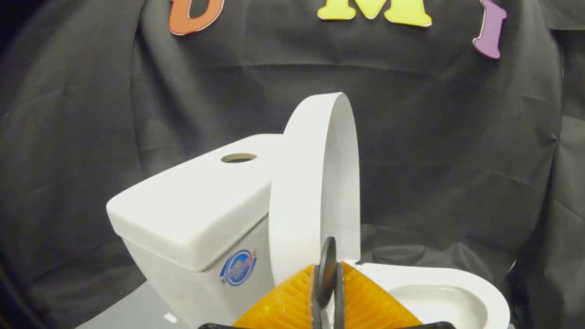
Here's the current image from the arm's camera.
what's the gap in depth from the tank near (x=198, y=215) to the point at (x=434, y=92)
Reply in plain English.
21.4 in behind.
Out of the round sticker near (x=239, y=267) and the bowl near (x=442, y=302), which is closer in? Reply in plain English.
The round sticker is the nearer one.
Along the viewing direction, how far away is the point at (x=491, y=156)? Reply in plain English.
Close to 28.2 in.
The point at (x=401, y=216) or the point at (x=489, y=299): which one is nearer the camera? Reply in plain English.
I'd say the point at (x=489, y=299).
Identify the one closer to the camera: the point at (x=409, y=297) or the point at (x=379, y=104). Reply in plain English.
The point at (x=409, y=297) is nearer.
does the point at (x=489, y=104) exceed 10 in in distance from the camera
yes
